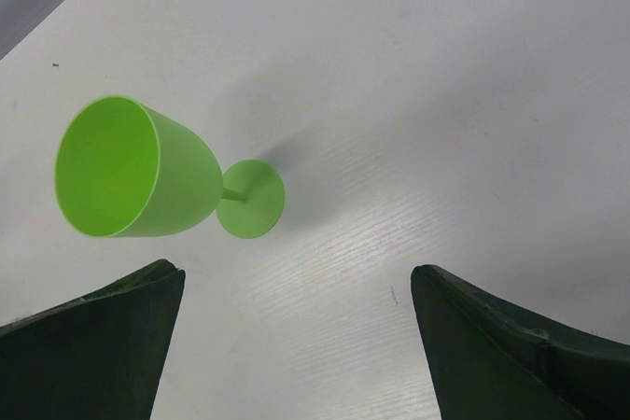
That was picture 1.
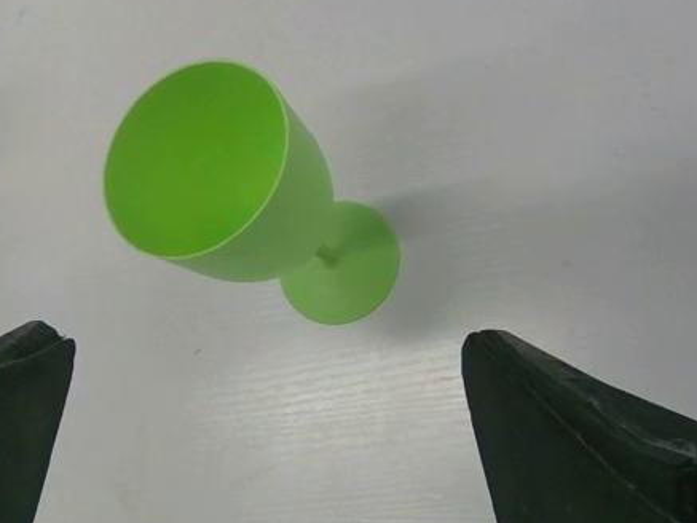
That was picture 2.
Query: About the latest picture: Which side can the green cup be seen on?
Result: left
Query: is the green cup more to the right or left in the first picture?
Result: left
